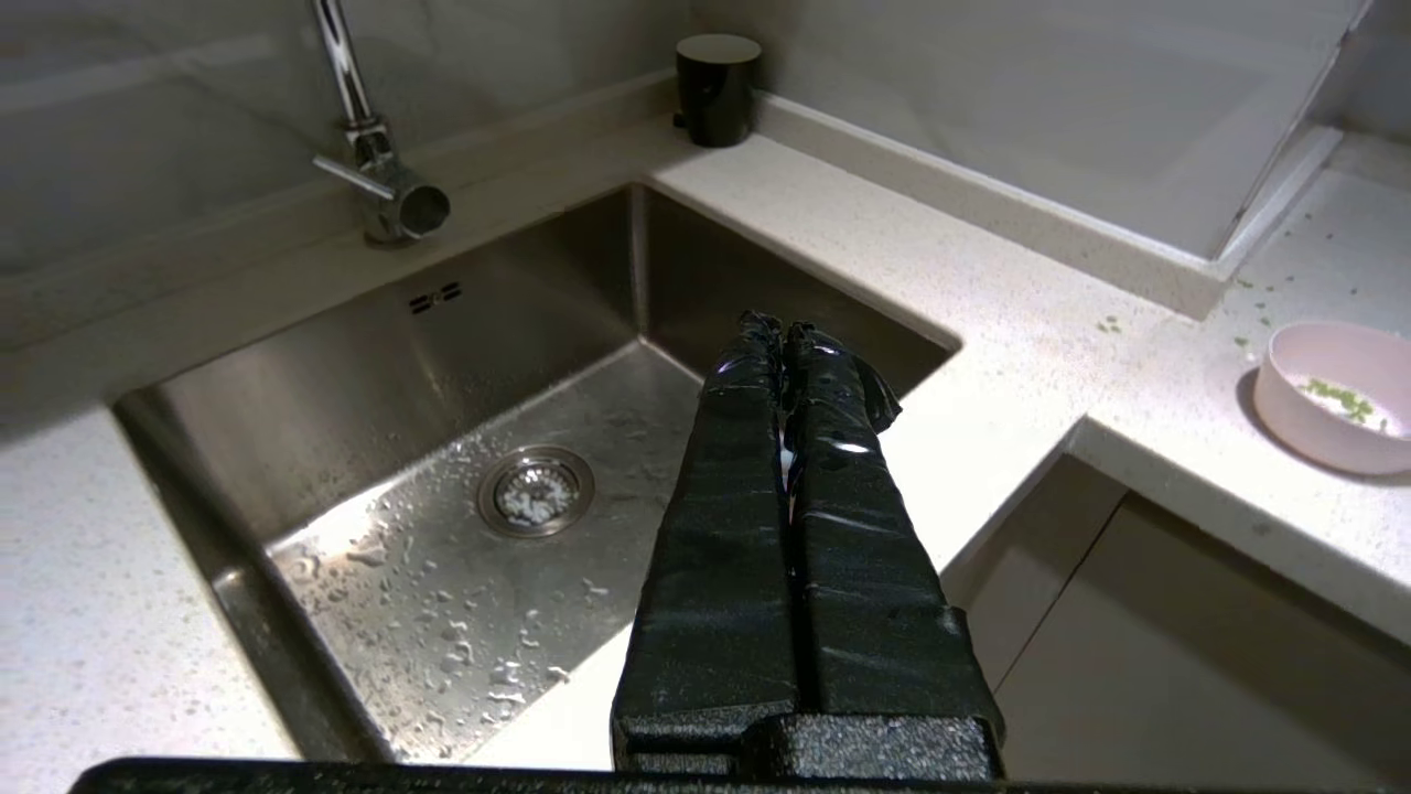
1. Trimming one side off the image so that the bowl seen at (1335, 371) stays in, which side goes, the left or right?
left
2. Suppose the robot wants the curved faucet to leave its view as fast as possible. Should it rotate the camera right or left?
right
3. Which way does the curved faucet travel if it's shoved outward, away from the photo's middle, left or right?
left
